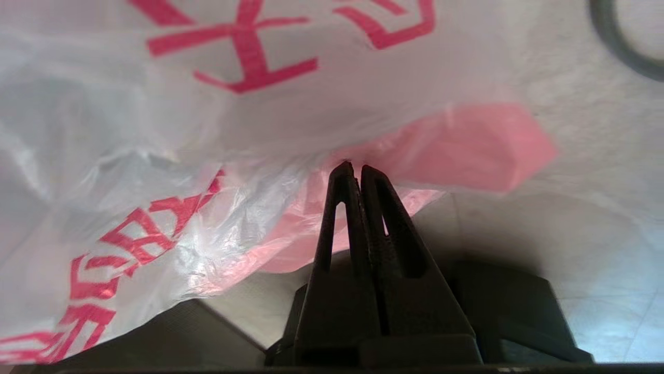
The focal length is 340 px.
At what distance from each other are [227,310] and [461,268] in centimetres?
64.4

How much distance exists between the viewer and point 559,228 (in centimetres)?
51.4

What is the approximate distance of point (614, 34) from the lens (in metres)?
0.309

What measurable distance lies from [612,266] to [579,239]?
0.344 ft

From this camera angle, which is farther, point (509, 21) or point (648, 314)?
point (648, 314)

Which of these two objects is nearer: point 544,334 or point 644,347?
point 544,334

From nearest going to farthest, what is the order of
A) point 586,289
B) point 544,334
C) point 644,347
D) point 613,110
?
point 613,110
point 544,334
point 586,289
point 644,347

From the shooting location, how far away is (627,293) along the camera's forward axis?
1.989 ft

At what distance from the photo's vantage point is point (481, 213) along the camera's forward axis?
514mm

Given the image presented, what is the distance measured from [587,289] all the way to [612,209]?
0.225m

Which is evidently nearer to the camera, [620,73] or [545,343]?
[620,73]

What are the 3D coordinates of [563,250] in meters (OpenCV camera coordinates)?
(0.380, 0.103, 0.548)

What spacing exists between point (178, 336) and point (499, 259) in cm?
77.0

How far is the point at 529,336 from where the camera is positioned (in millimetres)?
416

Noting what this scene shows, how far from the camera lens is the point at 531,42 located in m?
0.325

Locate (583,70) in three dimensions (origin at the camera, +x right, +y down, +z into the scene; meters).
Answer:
(0.256, -0.120, 0.338)

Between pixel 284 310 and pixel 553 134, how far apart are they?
2.244 ft

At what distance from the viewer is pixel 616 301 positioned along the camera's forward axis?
2.056 ft

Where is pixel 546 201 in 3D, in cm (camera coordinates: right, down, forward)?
(30.8, 2.0, 47.9)

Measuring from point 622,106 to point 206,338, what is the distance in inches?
39.32

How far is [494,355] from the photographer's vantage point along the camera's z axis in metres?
0.373

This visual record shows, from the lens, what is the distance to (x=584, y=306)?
0.655 meters

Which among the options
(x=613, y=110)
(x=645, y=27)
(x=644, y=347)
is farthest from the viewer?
(x=644, y=347)
